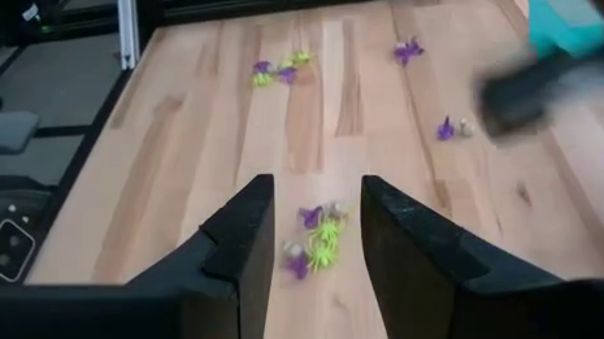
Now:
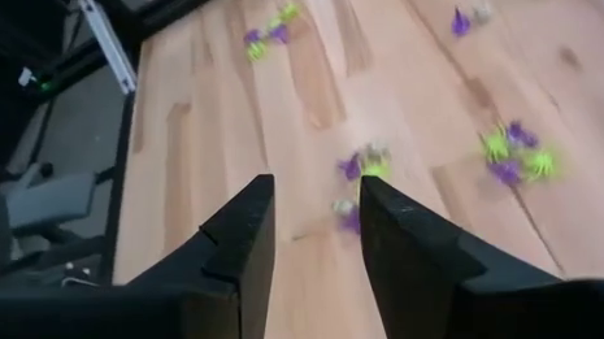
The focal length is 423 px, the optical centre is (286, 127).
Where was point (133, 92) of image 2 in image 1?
[130, 70]
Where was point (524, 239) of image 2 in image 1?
hidden
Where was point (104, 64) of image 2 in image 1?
[113, 32]
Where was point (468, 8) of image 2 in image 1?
[456, 119]
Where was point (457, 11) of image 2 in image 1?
[447, 118]
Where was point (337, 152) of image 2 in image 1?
[302, 199]
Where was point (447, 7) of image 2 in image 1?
[440, 111]
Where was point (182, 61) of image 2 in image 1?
[188, 61]
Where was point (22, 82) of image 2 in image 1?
[26, 16]
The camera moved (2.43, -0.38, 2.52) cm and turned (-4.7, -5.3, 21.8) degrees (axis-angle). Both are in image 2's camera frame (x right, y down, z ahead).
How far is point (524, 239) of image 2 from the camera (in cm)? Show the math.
Same point in image 1: hidden, so can't triangulate
Estimated depth ≈ 25.9 cm
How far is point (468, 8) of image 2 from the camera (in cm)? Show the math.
Same point in image 1: (456, 119)
Lens distortion: small
With the camera's turn undone = (456, 119) rotated by (4.7, 5.3, -21.8) degrees = (482, 10)
Shift in x = 482 - 468 = 14 px
Pixels from centre = 482 - 286 = 196 px
Depth = (focal length * move right - pixels from centre * move ahead) / shift = (423 * 2.43 - 196 * 2.52) / 14 = (1027.89 - 493.92) / 14 = 533.97 / 14 = 38.1 cm
